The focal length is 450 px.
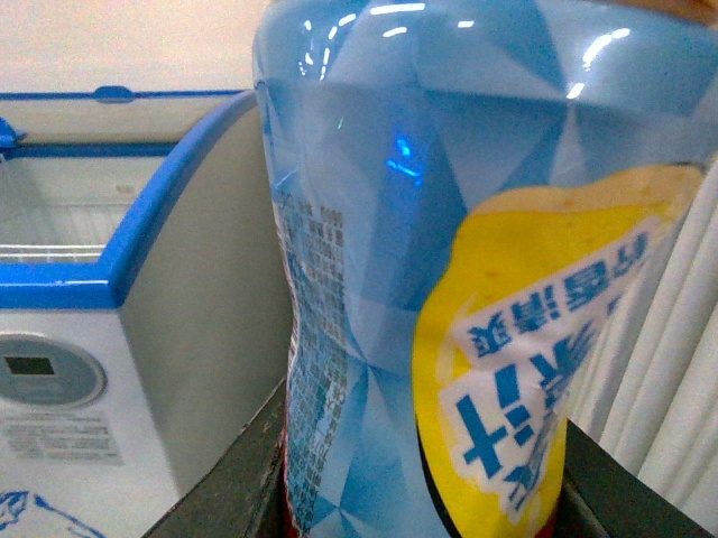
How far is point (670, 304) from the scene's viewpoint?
0.363 m

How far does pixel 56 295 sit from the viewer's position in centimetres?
30.7

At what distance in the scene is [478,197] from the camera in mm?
53

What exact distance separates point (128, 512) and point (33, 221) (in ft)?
2.032

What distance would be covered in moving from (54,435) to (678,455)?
0.516m

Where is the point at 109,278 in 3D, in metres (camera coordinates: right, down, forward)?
(-0.172, 0.003, 0.306)

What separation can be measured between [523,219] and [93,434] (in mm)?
416

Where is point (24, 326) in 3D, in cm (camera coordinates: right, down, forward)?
(-24.2, 3.8, 31.9)

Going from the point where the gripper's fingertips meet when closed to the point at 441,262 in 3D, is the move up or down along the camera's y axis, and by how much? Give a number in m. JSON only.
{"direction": "up", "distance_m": 0.024}

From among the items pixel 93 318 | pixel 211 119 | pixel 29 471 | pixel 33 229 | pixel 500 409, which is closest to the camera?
pixel 500 409

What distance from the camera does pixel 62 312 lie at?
0.312 meters

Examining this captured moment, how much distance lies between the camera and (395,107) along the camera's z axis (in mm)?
51

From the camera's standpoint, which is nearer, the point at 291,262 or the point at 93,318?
the point at 291,262

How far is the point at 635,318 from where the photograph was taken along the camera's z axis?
402mm

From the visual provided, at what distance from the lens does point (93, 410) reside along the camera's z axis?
35.4 centimetres

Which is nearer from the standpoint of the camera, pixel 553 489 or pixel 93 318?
pixel 553 489

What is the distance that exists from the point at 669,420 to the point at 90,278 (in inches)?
18.47

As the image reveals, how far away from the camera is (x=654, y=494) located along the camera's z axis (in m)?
0.063

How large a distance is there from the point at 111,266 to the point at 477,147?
1.060ft

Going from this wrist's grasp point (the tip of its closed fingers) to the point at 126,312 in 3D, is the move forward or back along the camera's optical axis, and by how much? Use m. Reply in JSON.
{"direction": "forward", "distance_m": 0.218}

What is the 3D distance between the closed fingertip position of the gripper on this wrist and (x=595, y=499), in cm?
4.7

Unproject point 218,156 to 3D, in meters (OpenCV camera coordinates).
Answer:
(-0.161, -0.135, 0.508)

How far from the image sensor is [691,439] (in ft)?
1.160

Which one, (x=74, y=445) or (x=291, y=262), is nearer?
(x=291, y=262)

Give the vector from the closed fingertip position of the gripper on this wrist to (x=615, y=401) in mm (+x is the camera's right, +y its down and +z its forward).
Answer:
(245, 103, 337)

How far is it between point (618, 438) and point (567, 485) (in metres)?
0.441

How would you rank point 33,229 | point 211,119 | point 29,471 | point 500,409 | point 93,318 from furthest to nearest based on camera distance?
point 33,229 → point 211,119 → point 29,471 → point 93,318 → point 500,409
